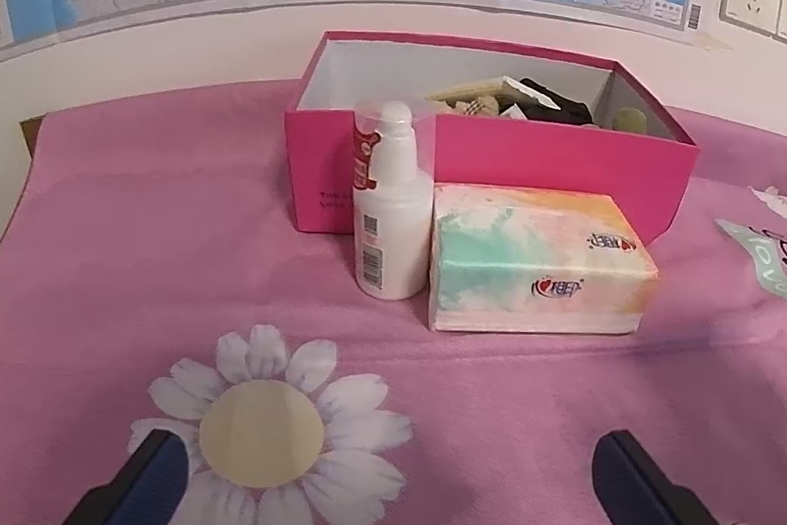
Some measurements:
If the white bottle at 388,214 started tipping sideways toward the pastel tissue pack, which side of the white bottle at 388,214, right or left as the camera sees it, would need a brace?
right

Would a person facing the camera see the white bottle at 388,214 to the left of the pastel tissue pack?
no

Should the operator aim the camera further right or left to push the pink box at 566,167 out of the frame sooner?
left

